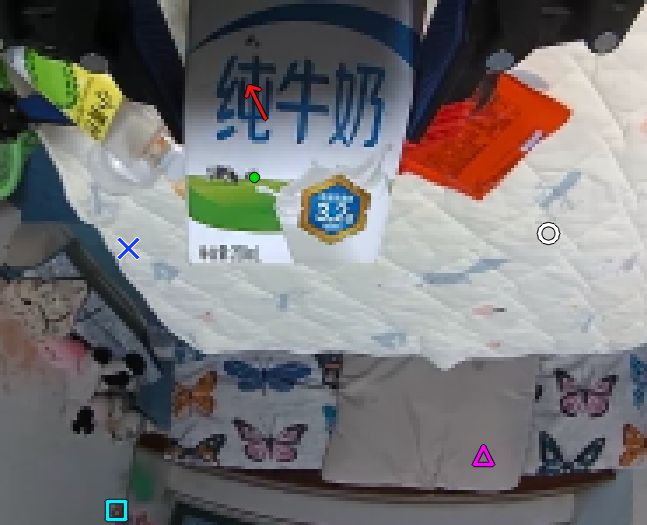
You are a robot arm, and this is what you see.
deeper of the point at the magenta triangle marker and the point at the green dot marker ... the point at the magenta triangle marker
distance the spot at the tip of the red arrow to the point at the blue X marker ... 38.7 cm
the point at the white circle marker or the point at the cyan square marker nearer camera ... the point at the white circle marker
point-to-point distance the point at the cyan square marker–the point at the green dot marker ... 157.3 cm
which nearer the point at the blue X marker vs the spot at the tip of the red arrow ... the spot at the tip of the red arrow
